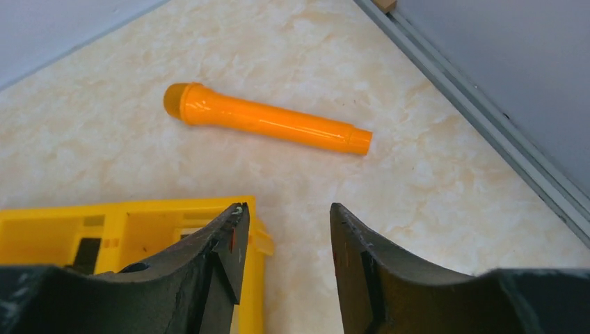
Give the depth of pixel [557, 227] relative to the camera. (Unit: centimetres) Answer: Roughly 26.6 cm.
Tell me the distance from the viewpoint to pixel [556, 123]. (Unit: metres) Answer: The depth is 0.295 m.
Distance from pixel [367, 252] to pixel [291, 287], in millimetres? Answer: My estimate is 217 mm.
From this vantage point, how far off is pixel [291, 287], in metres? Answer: The depth is 0.283 m.
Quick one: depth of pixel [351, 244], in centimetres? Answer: The depth is 9.4 cm.
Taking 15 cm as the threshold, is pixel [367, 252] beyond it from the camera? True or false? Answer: False
